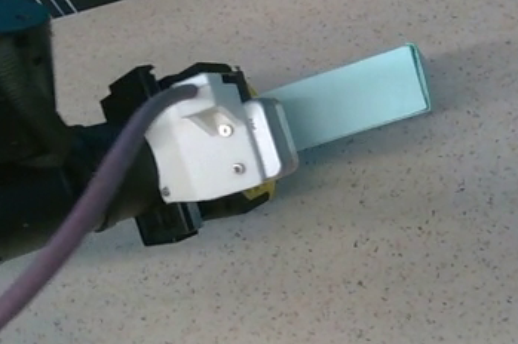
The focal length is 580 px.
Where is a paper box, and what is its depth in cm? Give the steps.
Pixel: (355, 94)
Opposite edges: (341, 67), (362, 131)
Size in the image = √((362 - 341)² + (131 - 67)²) = 67 px
Physical size ≈ 4.5 cm
Depth = focal length × physical size / size in the image = 580 × 4.5 / 67 = 39.0 cm
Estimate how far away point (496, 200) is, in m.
0.41
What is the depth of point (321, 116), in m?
0.41
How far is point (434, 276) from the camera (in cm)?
39.8
